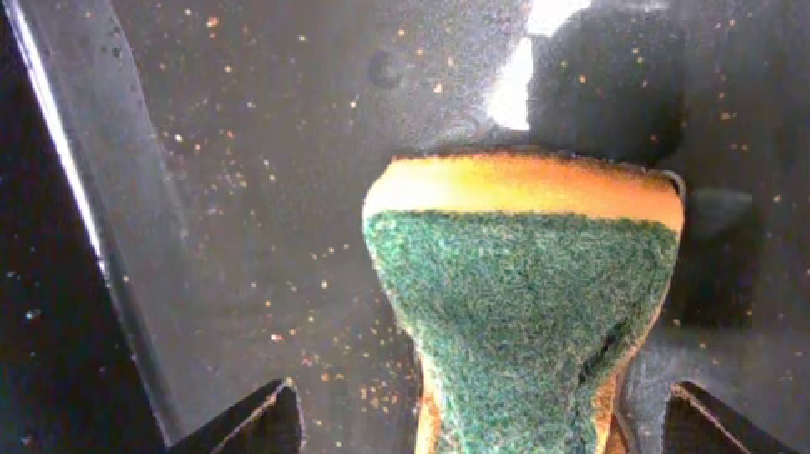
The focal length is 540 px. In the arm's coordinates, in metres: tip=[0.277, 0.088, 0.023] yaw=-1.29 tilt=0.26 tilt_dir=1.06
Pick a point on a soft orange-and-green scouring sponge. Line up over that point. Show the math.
Soft orange-and-green scouring sponge: pixel (523, 241)
Spot straight below the gripper: (481, 399)
Gap right in the image ≈ 0.007 m
Gap up in the image ≈ 0.030 m
Image right, in the arm's axes = (cos(yaw), sin(yaw)) = (cos(-1.29), sin(-1.29)) = (0.277, -0.961)
Image up, in the arm's axes = (-sin(yaw), cos(yaw)) = (0.961, 0.277)
Move = gap right · image right + gap up · image up = 0.007 · (0.277, -0.961) + 0.030 · (0.961, 0.277) = (0.031, 0.002) m
Goal = tip + move = (0.277, 0.088) + (0.031, 0.002) = (0.308, 0.090) m
Length of the move = √(0.031² + 0.002²) = 0.031 m
Lined up to begin with (within 0.02 m)? 0.031 ≥ 0.02, so no
